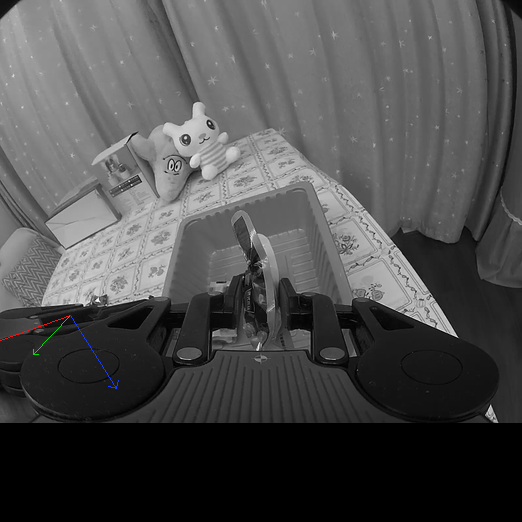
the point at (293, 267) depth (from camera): 33.6 cm
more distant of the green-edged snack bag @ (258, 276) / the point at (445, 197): The point at (445, 197)
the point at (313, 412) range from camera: 3.8 cm
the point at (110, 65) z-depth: 61.6 cm
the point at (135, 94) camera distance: 70.9 cm
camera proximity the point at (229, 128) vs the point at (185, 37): The point at (185, 37)
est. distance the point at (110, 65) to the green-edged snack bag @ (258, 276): 94.4 cm
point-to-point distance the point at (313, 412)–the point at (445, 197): 120.1 cm
